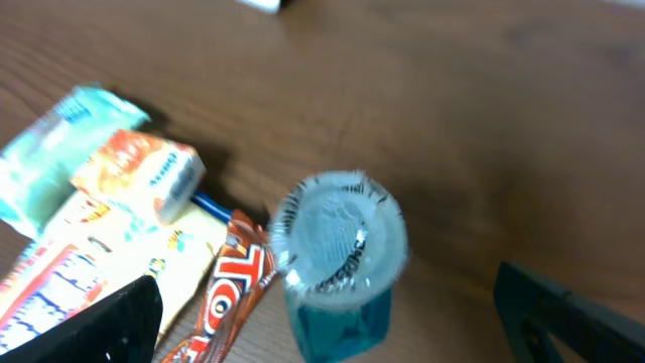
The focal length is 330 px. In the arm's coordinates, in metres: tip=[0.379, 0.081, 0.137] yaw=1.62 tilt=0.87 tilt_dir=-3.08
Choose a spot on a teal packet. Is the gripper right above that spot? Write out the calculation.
Teal packet: pixel (43, 155)
Spot straight below the gripper: (324, 319)
Gap right in the image ≈ -0.208 m
Gap up in the image ≈ 0.108 m
Image right, in the arm's axes = (cos(yaw), sin(yaw)) = (cos(1.62), sin(1.62)) = (-0.049, 0.999)
Image up, in the arm's axes = (-sin(yaw), cos(yaw)) = (-0.999, -0.049)
Move = gap right × image right + gap up × image up = -0.208 × (-0.049, 0.999) + 0.108 × (-0.999, -0.049) = (-0.098, -0.213) m
Target = tip + move = (0.379, 0.081) + (-0.098, -0.213) = (0.281, -0.132) m
Distance to move = √((-0.098)² + (-0.213)²) = 0.234 m
Lined up (within 0.02 m)? 0.234 ≥ 0.02, so no
